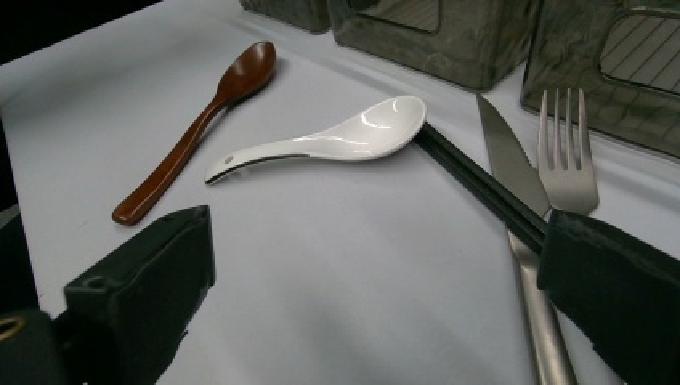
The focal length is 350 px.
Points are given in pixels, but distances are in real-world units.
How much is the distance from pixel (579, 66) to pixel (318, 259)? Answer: 15.5 cm.
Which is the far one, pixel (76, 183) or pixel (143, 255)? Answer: Pixel (76, 183).
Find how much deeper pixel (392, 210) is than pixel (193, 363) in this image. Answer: 3.2 cm.
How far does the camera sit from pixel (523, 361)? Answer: 11.8 cm.
